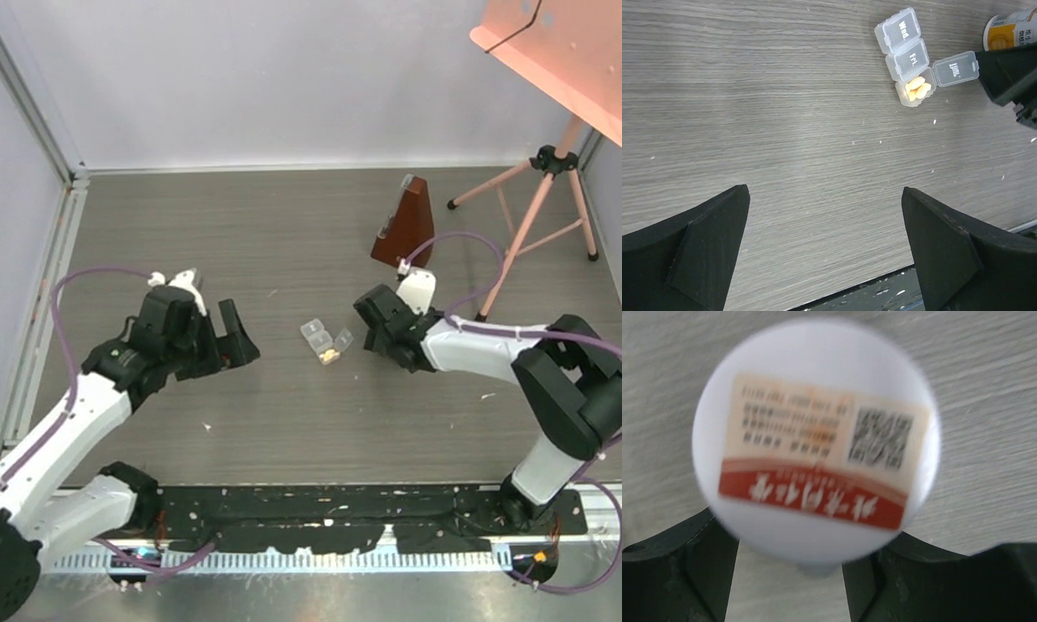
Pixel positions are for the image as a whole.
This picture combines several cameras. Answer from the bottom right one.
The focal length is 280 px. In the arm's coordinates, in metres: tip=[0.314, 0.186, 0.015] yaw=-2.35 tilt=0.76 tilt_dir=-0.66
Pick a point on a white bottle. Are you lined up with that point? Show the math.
White bottle: pixel (817, 440)
Where the gripper would land if lowered straight down: (787, 496)
Offset right in the picture ≈ 0.018 m
Offset up in the picture ≈ 0.033 m
Picture right, in the arm's axes = (cos(yaw), sin(yaw)) = (cos(-2.35), sin(-2.35)) = (-0.703, -0.711)
Picture up, in the arm's axes = (-sin(yaw), cos(yaw)) = (0.711, -0.703)
Move = offset right × picture right + offset up × picture up = 0.018 × (-0.703, -0.711) + 0.033 × (0.711, -0.703) = (0.011, -0.036) m
Goal = tip + move = (0.314, 0.186) + (0.011, -0.036) = (0.325, 0.150) m
Length of the move = √(0.011² + (-0.036)²) = 0.038 m
Lined up (within 0.02 m)? 0.038 ≥ 0.02, so no
